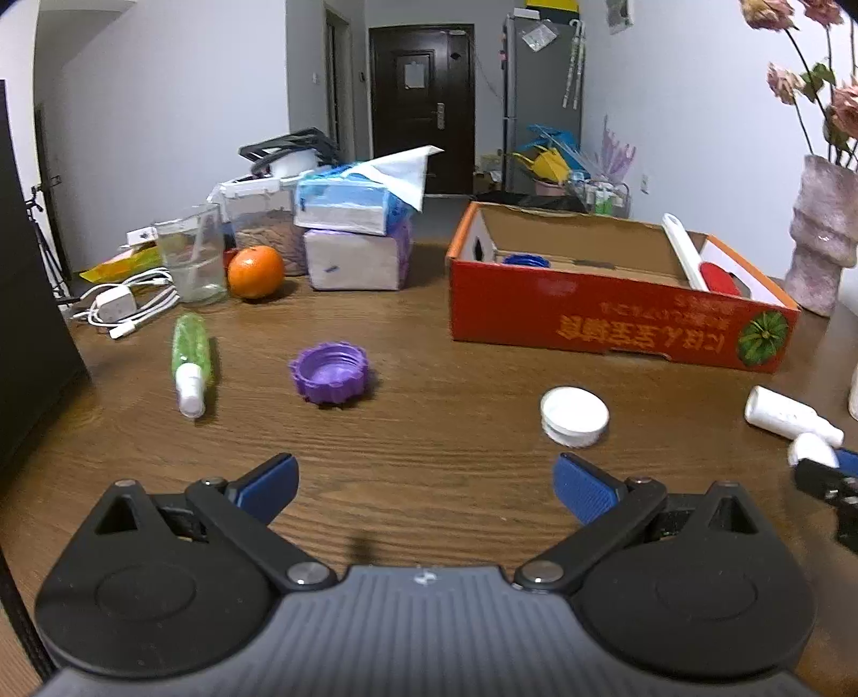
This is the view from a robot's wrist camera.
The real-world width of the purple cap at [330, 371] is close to 5.3 cm.
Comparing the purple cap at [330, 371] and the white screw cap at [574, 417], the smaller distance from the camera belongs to the white screw cap.
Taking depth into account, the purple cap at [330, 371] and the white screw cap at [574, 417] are 16.6 cm apart.
